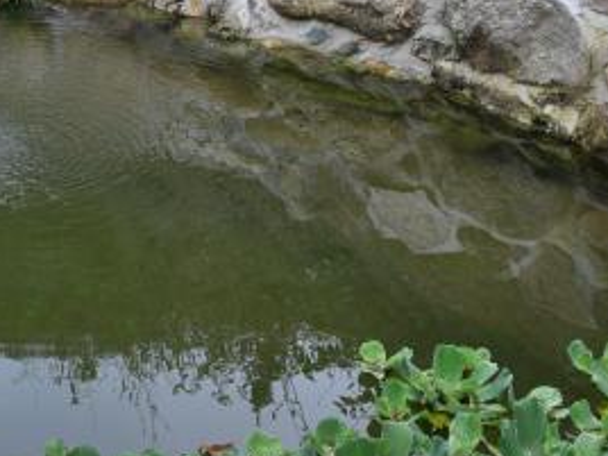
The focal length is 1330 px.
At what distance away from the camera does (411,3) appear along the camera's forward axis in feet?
17.8

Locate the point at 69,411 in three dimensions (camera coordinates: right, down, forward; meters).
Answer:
(-0.55, 0.43, 3.10)

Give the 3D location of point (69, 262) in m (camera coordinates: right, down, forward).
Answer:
(-0.66, 0.10, 3.71)

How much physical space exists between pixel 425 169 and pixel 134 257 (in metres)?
1.29

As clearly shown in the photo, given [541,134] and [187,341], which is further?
[541,134]

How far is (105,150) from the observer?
176 inches

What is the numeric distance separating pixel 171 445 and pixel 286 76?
2656mm

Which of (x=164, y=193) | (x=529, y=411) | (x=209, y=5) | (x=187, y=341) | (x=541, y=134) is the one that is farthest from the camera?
(x=209, y=5)

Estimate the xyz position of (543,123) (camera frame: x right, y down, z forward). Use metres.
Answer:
(0.86, -0.38, 5.00)

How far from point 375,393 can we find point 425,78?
2.31 meters

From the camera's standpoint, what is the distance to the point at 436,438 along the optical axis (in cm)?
290

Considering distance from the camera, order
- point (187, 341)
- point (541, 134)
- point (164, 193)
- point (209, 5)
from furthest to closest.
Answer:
point (209, 5) > point (541, 134) > point (164, 193) > point (187, 341)

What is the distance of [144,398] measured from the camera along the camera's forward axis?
3.18 metres

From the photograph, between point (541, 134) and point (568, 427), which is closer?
point (568, 427)

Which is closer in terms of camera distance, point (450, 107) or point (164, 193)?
point (164, 193)

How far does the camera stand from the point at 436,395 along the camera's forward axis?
3217 mm

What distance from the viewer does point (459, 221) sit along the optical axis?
4.31 metres

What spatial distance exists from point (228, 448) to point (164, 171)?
155cm

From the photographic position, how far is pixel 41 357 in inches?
129

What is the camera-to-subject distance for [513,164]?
4.76 m

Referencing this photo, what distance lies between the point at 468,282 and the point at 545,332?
0.32 metres

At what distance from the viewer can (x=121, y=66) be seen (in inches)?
209

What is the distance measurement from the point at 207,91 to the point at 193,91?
0.18ft
